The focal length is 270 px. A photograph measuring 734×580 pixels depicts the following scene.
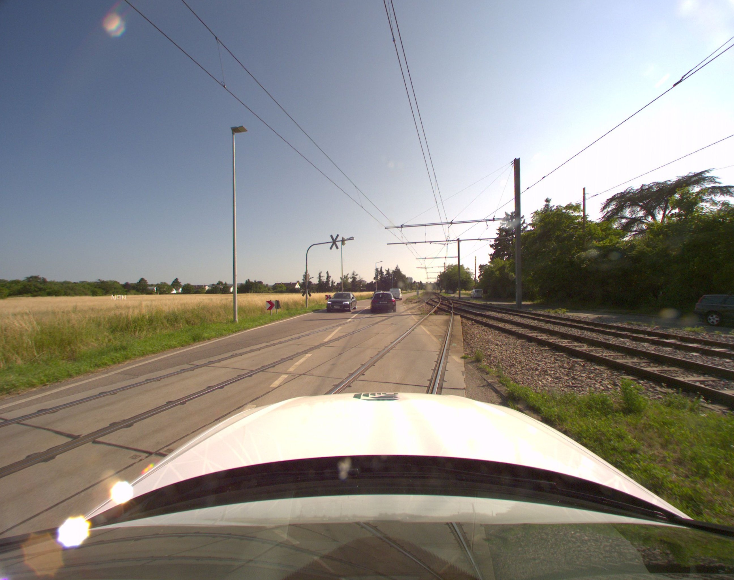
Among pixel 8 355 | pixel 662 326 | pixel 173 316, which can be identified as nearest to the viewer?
pixel 8 355

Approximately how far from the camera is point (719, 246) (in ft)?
48.8

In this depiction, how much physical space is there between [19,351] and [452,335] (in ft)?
34.9

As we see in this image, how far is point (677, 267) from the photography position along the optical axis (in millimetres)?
18363

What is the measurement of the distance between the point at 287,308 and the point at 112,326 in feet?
39.4

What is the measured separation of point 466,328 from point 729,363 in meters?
6.31

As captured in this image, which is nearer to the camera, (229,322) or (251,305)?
(229,322)

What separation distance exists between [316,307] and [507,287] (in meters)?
32.1

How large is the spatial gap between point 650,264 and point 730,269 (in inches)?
305

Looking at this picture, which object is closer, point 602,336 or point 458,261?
point 602,336

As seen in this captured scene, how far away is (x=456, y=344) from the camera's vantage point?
24.8ft

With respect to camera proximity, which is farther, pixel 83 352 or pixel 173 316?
pixel 173 316

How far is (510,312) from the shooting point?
18244 millimetres

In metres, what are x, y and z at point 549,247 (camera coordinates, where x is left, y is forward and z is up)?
(-17.94, 27.80, 4.10)

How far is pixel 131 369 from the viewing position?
18.4 ft

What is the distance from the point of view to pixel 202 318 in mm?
11337

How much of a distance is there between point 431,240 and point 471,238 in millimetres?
3299

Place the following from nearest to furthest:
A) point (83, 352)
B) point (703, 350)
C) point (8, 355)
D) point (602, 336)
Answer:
point (8, 355) → point (83, 352) → point (703, 350) → point (602, 336)

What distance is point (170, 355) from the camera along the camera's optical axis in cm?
673

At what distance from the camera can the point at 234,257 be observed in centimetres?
1212

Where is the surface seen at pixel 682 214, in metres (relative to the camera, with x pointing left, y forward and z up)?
(-21.48, 18.98, 5.03)

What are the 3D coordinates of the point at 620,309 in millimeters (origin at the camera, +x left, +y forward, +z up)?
(-18104, 20033, -1537)

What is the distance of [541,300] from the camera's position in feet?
106
